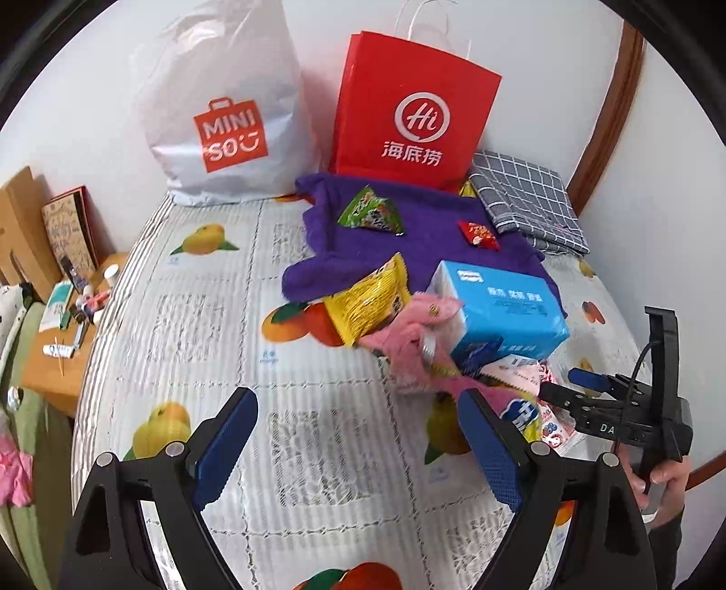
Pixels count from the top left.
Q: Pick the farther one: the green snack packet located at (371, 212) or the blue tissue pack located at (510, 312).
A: the green snack packet
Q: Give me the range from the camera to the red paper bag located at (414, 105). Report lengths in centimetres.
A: 30.9 cm
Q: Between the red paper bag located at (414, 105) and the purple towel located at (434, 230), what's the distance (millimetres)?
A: 195 mm
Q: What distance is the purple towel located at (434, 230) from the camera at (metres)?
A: 0.398 m
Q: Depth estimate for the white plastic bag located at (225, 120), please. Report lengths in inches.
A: 10.2 in
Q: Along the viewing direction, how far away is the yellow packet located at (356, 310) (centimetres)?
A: 24.4 cm
